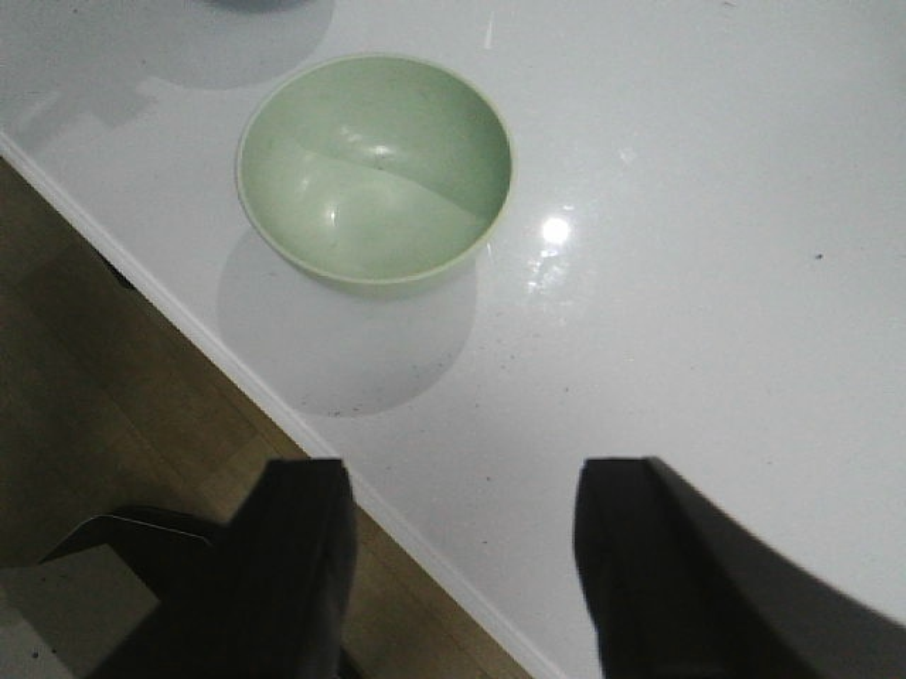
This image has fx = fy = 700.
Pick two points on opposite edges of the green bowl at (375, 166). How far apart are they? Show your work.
True size ≈ 12.9 cm
Edge pixels: (238, 169), (510, 169)
Size in the image = 510 - 238 = 272 px
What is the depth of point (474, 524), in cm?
32.9
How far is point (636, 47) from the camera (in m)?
0.45
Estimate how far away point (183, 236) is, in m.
0.38
